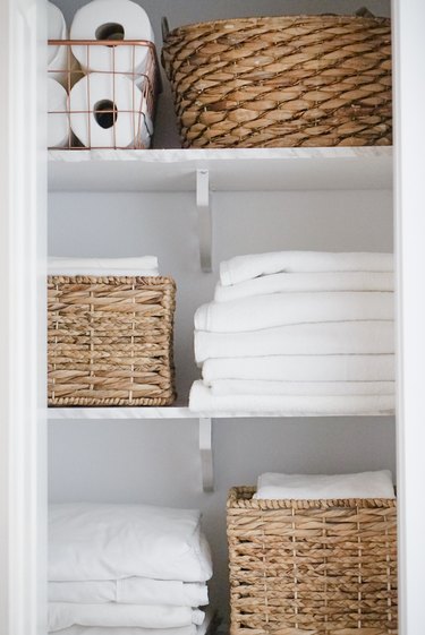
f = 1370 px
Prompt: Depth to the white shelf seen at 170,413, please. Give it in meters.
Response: 1.983 meters.

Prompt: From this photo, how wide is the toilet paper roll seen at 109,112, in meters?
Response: 0.119 meters.

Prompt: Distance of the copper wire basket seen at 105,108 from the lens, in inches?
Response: 81.0 inches.

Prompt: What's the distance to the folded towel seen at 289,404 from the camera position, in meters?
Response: 1.952 meters.

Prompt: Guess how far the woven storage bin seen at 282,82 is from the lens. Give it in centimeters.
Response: 199.8 centimeters.

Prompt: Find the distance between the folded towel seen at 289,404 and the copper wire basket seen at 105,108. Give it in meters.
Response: 0.526 meters.

